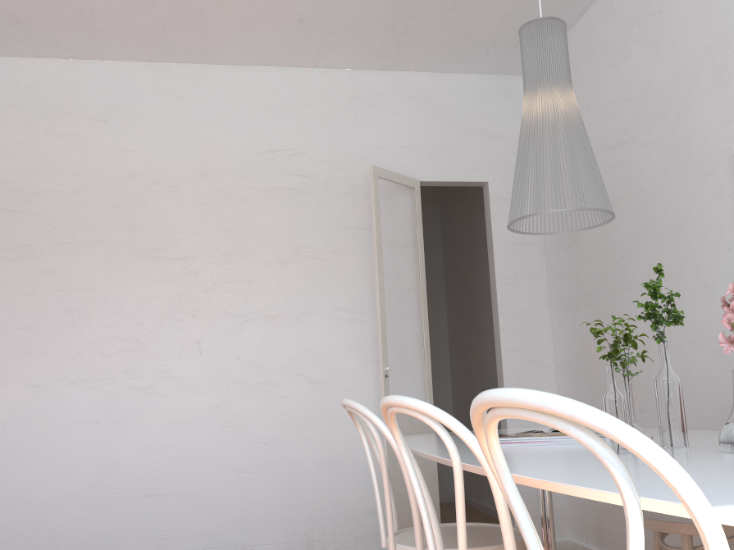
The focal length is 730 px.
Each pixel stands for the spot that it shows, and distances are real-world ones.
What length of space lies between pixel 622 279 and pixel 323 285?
1.63m

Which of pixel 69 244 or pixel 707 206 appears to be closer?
pixel 707 206

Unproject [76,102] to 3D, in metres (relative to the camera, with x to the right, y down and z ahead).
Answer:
(-1.64, -0.97, 4.13)

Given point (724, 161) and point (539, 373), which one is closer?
point (724, 161)

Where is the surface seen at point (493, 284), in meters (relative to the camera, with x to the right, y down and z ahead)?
(0.77, 0.06, 4.43)

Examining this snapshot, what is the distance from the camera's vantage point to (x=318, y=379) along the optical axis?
4.09 metres

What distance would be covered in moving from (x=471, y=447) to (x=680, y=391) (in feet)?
1.96

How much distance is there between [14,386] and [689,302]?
332 cm

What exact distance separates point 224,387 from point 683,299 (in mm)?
2375

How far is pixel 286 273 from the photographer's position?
4170 mm

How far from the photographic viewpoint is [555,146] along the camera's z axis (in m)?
2.15

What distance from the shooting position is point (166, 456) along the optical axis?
12.7ft

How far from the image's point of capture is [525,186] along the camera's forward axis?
6.47 feet

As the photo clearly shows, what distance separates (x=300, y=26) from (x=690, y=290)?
2.38 meters

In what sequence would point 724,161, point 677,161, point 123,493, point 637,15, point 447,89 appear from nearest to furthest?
point 724,161 → point 677,161 → point 637,15 → point 123,493 → point 447,89

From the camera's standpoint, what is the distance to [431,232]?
22.0 ft

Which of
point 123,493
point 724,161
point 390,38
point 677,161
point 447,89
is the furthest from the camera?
point 447,89

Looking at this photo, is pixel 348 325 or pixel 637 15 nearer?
pixel 637 15

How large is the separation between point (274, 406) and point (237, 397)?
21 cm

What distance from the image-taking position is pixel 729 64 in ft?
9.11

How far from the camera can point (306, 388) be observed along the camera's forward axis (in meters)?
4.07

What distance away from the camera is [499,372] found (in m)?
4.34

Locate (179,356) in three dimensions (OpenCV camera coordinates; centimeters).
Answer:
(-103, 45, 399)
